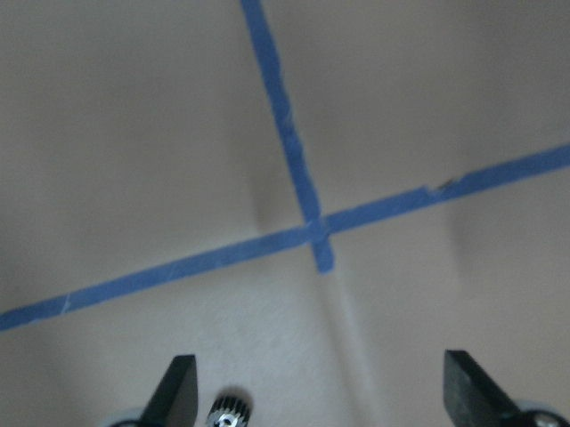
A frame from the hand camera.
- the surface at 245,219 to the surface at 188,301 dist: 5 cm.
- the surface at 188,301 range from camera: 21 cm.
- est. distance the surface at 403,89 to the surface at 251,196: 9 cm.
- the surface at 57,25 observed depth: 19 cm.
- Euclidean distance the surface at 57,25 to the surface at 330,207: 15 cm.
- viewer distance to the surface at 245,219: 20 cm.
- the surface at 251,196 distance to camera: 20 cm.
